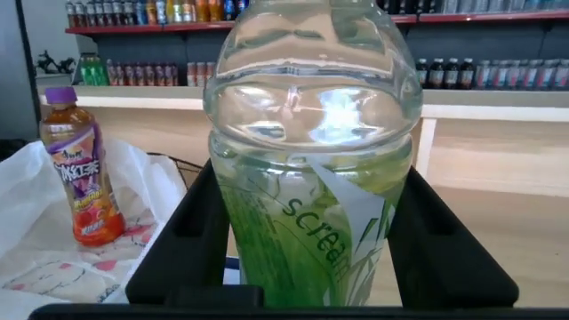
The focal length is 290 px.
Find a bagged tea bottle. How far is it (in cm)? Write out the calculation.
Pixel: (80, 178)
Edges: (55, 88), (107, 244)
Apparent size = √((107 − 55)² + (244 − 88)²) = 164 px
Physical size ≈ 21.8 cm
Distance = focal length × physical size ÷ apparent size = 290 × 21.8 ÷ 164 = 38.5 cm
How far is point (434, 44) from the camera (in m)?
1.721
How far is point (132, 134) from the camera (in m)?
0.675
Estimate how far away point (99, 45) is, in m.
2.069
